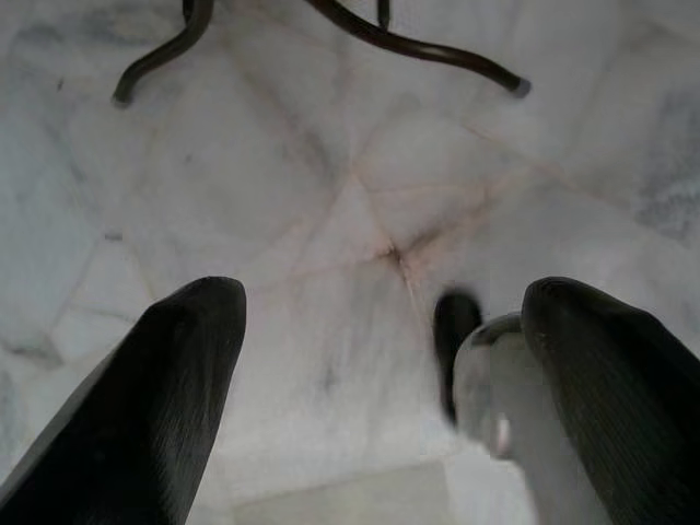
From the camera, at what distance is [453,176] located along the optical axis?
0.67 metres

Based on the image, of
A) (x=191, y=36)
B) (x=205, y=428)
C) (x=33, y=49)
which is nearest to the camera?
(x=205, y=428)

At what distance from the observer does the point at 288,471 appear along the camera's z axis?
69.4 centimetres

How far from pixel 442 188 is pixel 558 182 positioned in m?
0.17

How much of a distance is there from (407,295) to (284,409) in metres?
0.26

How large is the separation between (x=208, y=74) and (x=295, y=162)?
23.0cm

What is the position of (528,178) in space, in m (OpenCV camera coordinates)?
(0.258, -0.124, 0.653)

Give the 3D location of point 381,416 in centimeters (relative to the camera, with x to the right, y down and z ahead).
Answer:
(4.0, 23.4, 67.2)

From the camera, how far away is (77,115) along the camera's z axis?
2.631ft

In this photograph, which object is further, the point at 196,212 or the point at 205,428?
the point at 196,212

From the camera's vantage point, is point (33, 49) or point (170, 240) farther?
point (33, 49)

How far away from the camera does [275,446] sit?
0.70 metres

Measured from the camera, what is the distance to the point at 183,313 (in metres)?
0.07

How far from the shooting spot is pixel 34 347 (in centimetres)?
77.0

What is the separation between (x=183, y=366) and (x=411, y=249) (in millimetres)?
617

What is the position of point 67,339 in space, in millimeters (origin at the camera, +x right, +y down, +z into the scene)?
(-498, 133, 760)

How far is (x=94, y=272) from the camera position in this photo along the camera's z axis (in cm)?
75.4

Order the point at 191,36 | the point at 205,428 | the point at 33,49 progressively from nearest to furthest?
the point at 205,428 < the point at 191,36 < the point at 33,49

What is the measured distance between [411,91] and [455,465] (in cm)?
57.0

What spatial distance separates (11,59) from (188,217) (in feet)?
1.66

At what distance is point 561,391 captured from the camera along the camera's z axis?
83mm

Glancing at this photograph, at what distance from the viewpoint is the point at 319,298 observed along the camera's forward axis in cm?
69.0

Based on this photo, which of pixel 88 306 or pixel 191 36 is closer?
pixel 191 36
